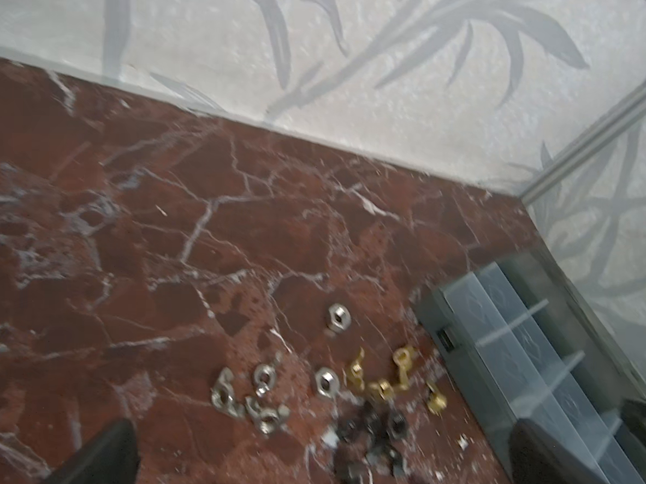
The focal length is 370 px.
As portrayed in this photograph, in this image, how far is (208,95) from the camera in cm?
49.7

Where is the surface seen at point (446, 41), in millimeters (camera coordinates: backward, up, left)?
(-505, 263, -173)

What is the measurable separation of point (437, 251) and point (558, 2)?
0.357 metres

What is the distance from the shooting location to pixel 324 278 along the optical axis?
16.58 inches

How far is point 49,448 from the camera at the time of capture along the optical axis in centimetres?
24.2

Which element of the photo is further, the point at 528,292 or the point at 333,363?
the point at 528,292

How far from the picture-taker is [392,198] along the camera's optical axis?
1.858 feet

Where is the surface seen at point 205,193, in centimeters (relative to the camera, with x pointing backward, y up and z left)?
(-40.4, 5.0, 12.9)

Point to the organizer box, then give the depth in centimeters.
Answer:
(457, 344), 41.2 centimeters

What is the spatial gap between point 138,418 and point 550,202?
83.1cm

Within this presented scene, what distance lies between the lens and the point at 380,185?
56.9cm

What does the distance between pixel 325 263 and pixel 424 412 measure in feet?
0.600

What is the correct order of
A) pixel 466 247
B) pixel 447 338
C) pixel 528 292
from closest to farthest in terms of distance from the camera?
pixel 447 338 < pixel 528 292 < pixel 466 247

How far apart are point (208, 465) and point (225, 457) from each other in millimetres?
13

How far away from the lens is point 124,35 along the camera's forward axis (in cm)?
41.8

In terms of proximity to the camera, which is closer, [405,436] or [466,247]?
[405,436]

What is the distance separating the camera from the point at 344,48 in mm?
484

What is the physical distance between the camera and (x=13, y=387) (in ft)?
0.818
